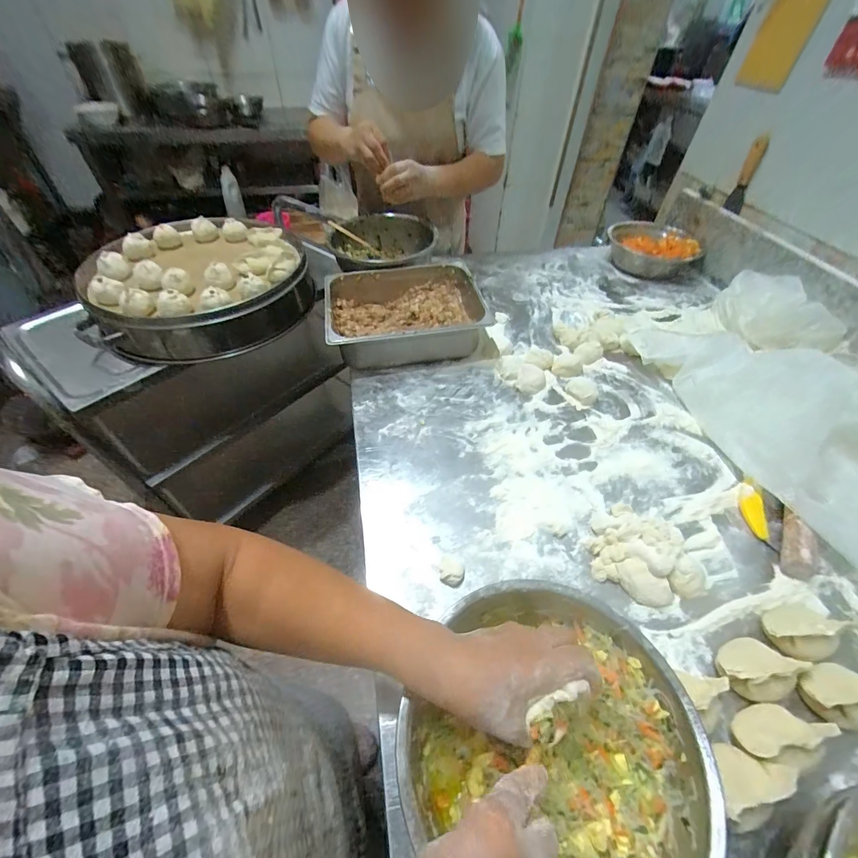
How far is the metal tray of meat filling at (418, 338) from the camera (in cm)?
81.6
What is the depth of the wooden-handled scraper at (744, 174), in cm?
95.4
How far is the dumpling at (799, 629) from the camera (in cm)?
44.8
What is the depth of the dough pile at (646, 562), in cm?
51.5
